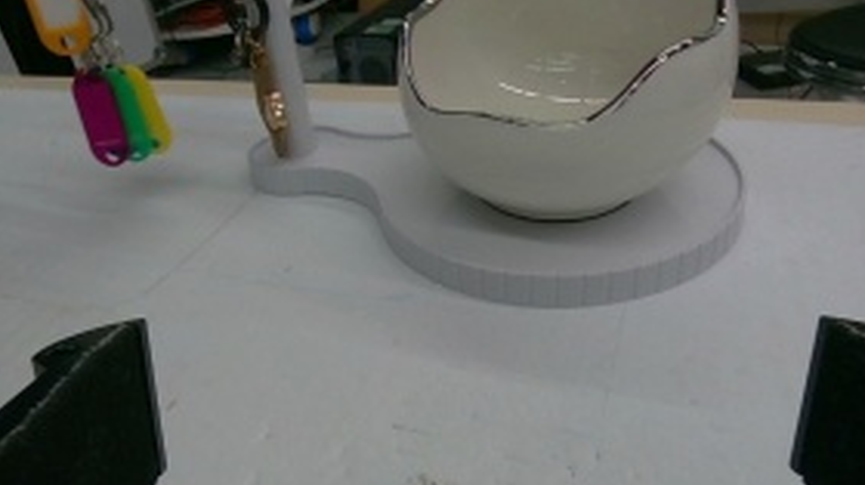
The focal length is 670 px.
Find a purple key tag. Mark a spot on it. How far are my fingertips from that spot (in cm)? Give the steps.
Where the fingertips would meet: pixel (457, 356), depth: about 11.2 cm
Purple key tag: pixel (94, 94), depth: about 34.2 cm
Ahead = object depth - fingertip depth = 34.2 - 11.2 = 23.0 cm
Right of the fingertips: about -16.7 cm
Down from the fingertips: about -12.1 cm
Straight-line distance = sqrt(ahead^2 + right^2 + down^2) = sqrt(23.0^2 + (-16.7)^2 + (-12.1)^2) = 30.9 cm
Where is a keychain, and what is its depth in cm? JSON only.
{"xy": [125, 125], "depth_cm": 34.8}
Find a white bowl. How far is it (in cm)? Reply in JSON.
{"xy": [569, 54], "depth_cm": 31.4}
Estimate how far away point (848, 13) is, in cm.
103.6
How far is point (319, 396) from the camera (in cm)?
24.1
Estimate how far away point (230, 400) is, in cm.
24.4
